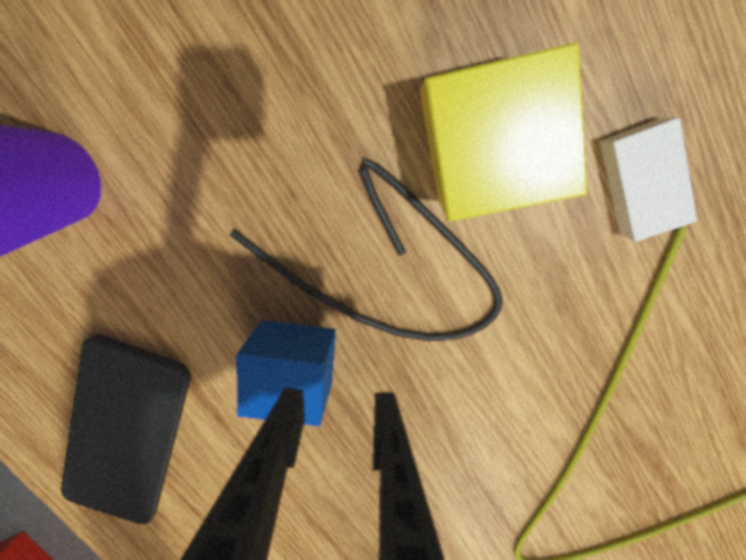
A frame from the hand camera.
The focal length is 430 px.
[INFO] the block at column 649, row 178 left or right of hand: Right.
[INFO] the phone left or right of hand: Left.
[INFO] the block at column 507, row 133 left or right of hand: Right.
